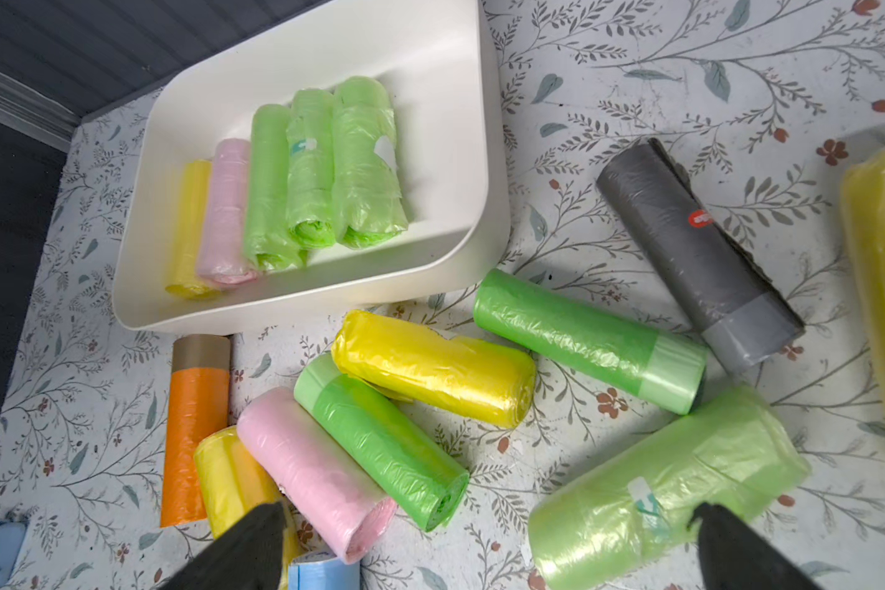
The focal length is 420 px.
### Is the sign of range_to(the bright green roll at (722, 457)) minus range_to(the orange roll at (198, 397)) negative or positive? Answer in JSON.
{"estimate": "negative"}

### Seen from the camera, does reaching the orange roll at (198, 397) from its right put the hand between the bright green roll at (722, 457) and the orange roll at (198, 397)? Answer in JSON.
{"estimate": "yes"}

### If you nudge a selection box from the pink roll at (332, 491) to the orange roll at (198, 397) on this image using arrow keys, do you press left or right? Answer in JSON.
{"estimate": "left"}

### To move the view from the bright green roll at (722, 457) over to the pink roll at (332, 491), should the camera pan left or right? Answer in JSON.
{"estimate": "left"}

### Would it be accurate to say the bright green roll at (722, 457) is farther from the camera than the orange roll at (198, 397)? Answer in JSON.
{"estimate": "no"}

